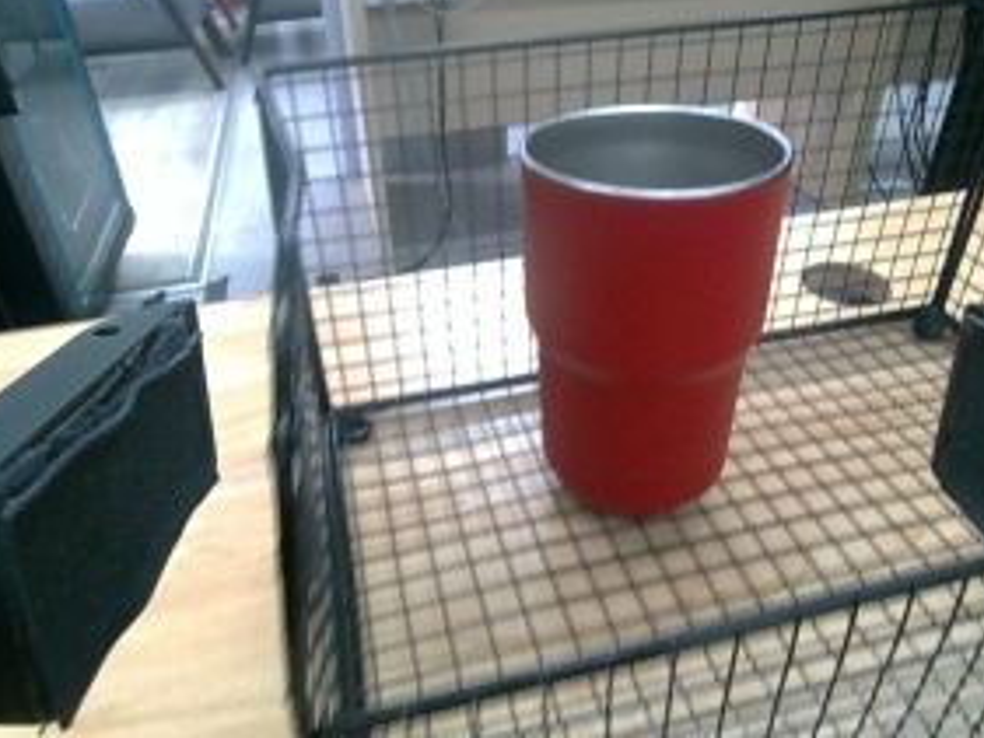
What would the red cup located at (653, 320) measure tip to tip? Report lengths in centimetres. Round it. 15 cm
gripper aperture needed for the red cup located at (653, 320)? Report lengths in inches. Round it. 3 in
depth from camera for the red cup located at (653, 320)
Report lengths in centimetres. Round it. 23 cm
